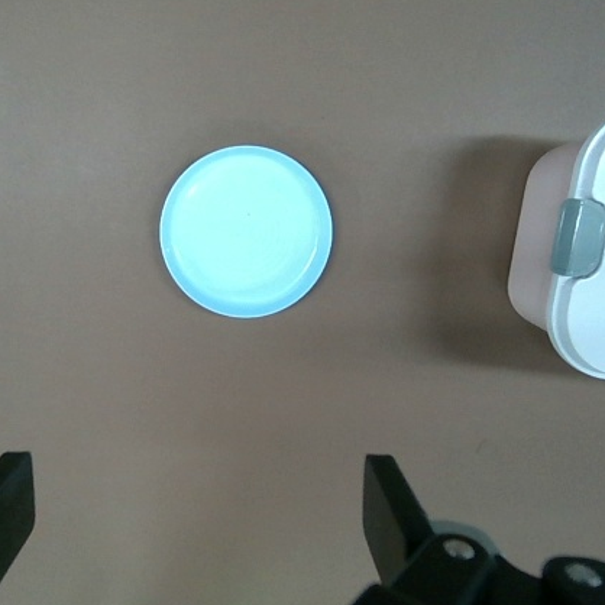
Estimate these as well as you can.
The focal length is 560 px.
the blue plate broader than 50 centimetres Nope
